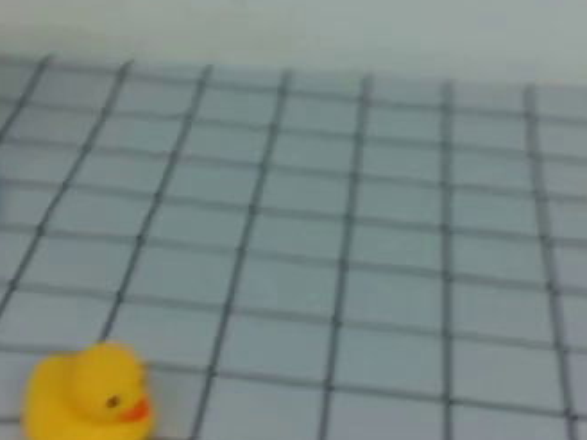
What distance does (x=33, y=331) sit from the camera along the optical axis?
42.0 centimetres

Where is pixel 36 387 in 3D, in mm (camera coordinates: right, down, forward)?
(-88, 57, 369)

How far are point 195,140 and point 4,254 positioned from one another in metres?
0.125

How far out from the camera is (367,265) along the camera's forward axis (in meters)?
0.472

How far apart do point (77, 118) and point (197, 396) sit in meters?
0.201

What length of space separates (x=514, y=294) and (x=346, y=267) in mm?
72

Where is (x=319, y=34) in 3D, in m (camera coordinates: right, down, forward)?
(0.014, -0.102, 0.596)

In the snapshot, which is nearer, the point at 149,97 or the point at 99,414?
the point at 99,414

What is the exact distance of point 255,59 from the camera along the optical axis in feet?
1.981

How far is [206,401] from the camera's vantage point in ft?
1.308

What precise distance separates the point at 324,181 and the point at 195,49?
0.424 ft

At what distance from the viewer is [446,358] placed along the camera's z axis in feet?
1.410

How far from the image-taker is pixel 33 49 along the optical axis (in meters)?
0.596

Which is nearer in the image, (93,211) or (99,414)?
(99,414)

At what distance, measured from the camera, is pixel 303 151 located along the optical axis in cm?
54.2

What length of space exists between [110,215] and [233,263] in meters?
0.064

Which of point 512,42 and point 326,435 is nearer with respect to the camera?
point 326,435

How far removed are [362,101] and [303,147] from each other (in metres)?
0.060

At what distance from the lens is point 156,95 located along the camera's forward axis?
0.573 m

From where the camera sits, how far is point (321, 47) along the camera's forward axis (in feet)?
1.970

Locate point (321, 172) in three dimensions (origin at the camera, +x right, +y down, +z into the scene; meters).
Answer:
(0.014, -0.023, 0.529)
